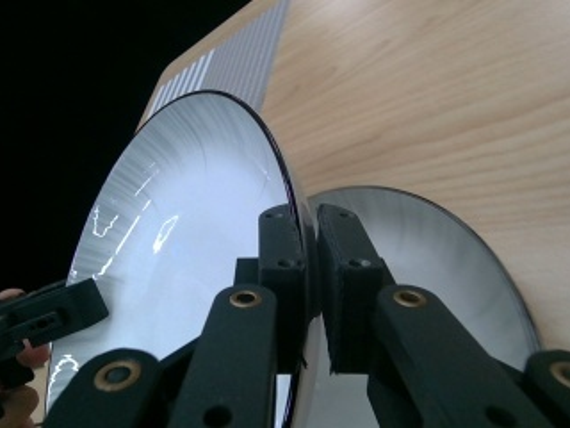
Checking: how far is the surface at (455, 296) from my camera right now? About 16.8 centimetres
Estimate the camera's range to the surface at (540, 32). About 21.9 centimetres
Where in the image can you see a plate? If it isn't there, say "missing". (182, 232)
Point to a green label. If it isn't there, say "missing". missing
